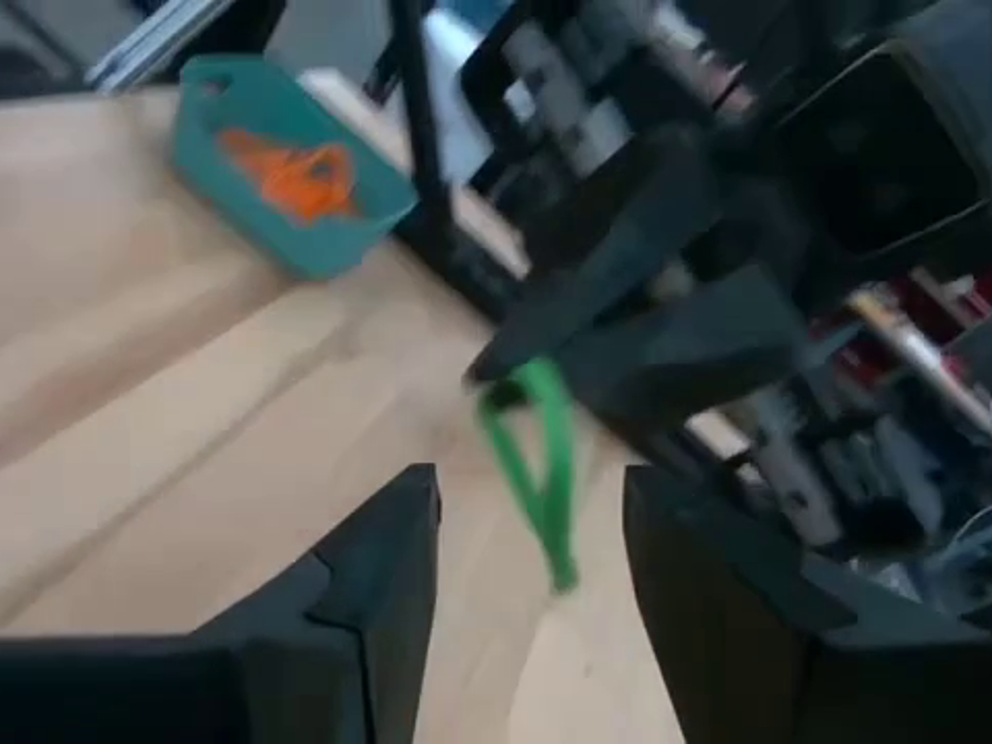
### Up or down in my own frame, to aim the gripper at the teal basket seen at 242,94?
Shift up.

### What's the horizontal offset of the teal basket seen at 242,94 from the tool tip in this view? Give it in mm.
Should be 167 millimetres left.

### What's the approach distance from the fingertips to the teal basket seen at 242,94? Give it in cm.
Looks like 40.9 centimetres.

